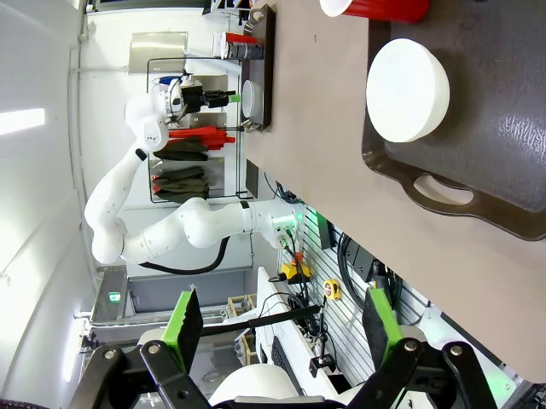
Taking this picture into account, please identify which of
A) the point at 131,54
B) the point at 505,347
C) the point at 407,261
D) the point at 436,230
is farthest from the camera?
the point at 131,54

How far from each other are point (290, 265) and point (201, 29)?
153.60 inches

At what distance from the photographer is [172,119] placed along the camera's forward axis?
86.3cm

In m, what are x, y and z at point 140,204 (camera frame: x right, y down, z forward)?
(-1.966, -0.097, 4.259)

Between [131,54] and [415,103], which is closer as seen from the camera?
[415,103]

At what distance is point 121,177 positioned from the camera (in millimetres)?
856

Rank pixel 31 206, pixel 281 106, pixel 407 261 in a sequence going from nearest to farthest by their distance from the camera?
pixel 407 261 → pixel 281 106 → pixel 31 206

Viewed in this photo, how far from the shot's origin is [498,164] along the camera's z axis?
0.234m

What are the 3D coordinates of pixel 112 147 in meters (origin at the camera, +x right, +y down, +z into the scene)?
(-2.230, -0.868, 3.801)

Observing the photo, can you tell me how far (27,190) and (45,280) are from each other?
0.983 metres

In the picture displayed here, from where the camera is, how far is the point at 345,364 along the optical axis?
32.35 inches

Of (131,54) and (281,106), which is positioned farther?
(131,54)

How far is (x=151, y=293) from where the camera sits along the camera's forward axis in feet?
13.490

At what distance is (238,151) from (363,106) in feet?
13.993

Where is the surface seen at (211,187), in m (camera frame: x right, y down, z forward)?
(-0.961, -0.362, 4.655)

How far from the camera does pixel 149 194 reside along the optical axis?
4.265m

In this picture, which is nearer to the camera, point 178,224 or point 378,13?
point 378,13

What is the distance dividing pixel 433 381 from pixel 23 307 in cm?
327.2

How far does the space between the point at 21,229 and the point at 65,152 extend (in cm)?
135.9

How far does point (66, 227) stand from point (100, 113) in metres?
1.588

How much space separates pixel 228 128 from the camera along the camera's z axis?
174.27 inches

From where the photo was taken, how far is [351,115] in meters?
0.478

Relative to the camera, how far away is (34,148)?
2.518 metres
